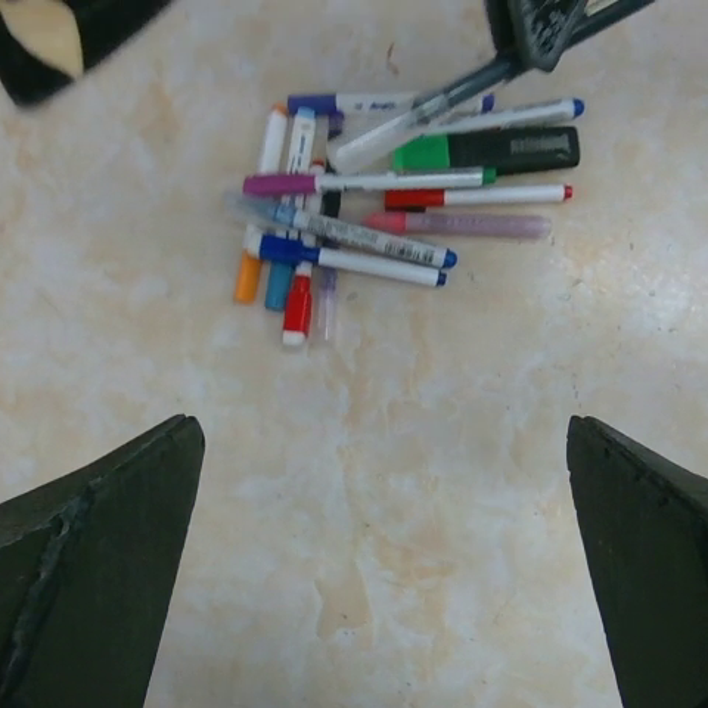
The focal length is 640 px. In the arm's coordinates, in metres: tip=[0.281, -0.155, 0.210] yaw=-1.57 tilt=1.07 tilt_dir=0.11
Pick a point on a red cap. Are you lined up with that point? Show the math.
Red cap: pixel (400, 198)
Spot straight below the gripper: (451, 458)
Error right in the image ≈ -0.024 m
Error up in the image ≈ 0.144 m
Image right, in the arm's axes = (cos(yaw), sin(yaw)) = (cos(-1.57), sin(-1.57)) = (0.001, -1.000)
Image up, in the arm's axes = (-sin(yaw), cos(yaw)) = (1.000, 0.001)
Move = error right · image right + error up · image up = -0.024 · (0.001, -1.000) + 0.144 · (1.000, 0.001) = (0.144, 0.024) m
Goal = tip + move = (0.281, -0.155) + (0.144, 0.024) = (0.425, -0.131) m
Distance to move = √(0.144² + 0.024²) = 0.146 m
Lined up (within 0.02 m)? 0.146 ≥ 0.02, so no
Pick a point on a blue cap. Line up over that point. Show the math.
Blue cap: pixel (322, 102)
Spot straight below the gripper: (451, 458)
Error right in the image ≈ -0.071 m
Error up in the image ≈ 0.209 m
Image right, in the arm's axes = (cos(yaw), sin(yaw)) = (cos(-1.57), sin(-1.57)) = (0.001, -1.000)
Image up, in the arm's axes = (-sin(yaw), cos(yaw)) = (1.000, 0.001)
Move = error right · image right + error up · image up = -0.071 · (0.001, -1.000) + 0.209 · (1.000, 0.001) = (0.209, 0.071) m
Goal = tip + move = (0.281, -0.155) + (0.209, 0.071) = (0.490, -0.084) m
Distance to move = √(0.209² + 0.071²) = 0.221 m
Lined up before the move (within 0.02 m)? 0.221 ≥ 0.02, so no
